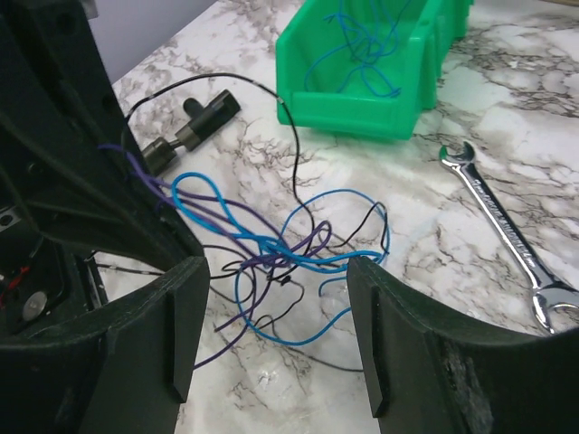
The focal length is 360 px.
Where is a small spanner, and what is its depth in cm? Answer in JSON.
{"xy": [554, 294], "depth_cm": 19.7}
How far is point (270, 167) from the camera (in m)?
0.334
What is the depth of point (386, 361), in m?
0.095
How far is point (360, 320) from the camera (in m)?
0.132
